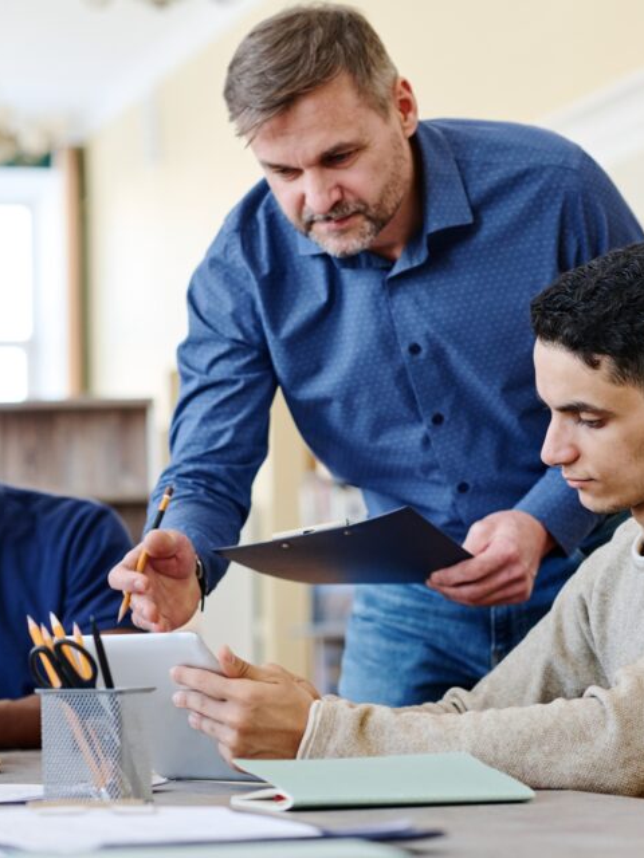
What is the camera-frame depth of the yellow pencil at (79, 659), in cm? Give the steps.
Edges: (74, 623), (86, 679)
Physical size parallel to the image plane ≈ 5.5 cm
Size in pixels = √((86 − 74)² + (679 − 623)²) = 57 px
Focal length ≈ 2310 px
Distance from the camera = focal length × physical size ÷ size in pixels = 2310 × 5.5 ÷ 57 = 222.9 cm
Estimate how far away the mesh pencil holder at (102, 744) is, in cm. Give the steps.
Edges: (41, 744), (149, 744)
Physical size parallel to the image plane ≈ 9.9 cm
Size in pixels = 149 − 41 = 108 px
Distance from the camera = focal length × physical size ÷ size in pixels = 2310 × 9.9 ÷ 108 = 211.8 cm
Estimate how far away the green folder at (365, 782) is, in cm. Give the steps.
Edges: (232, 799), (529, 788)
Physical size parallel to the image plane ≈ 26.2 cm
Size in pixels = √((529 − 232)² + (799 − 788)²) = 297 px
Distance from the camera = focal length × physical size ÷ size in pixels = 2310 × 26.2 ÷ 297 = 203.8 cm
